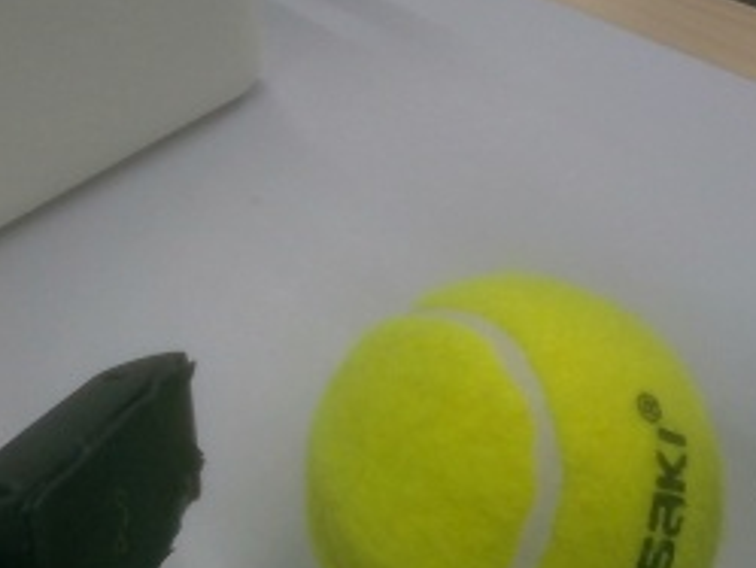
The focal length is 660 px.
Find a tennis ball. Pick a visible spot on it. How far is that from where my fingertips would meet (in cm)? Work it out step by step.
Where the fingertips would meet: at (473, 387), depth ≈ 11.2 cm
Tennis ball: at (514, 475), depth ≈ 8.2 cm
Ahead = object depth - fingertip depth = 8.2 - 11.2 = -3.0 cm
Right of the fingertips ≈ 0.3 cm
Down from the fingertips ≈ 0.9 cm
Total distance = √(ahead² + right² + down²) = √((-3.0)² + 0.3² + 0.9²) = 3.1 cm
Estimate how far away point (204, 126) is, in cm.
22.5
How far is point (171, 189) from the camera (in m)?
0.21
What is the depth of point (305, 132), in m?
0.22
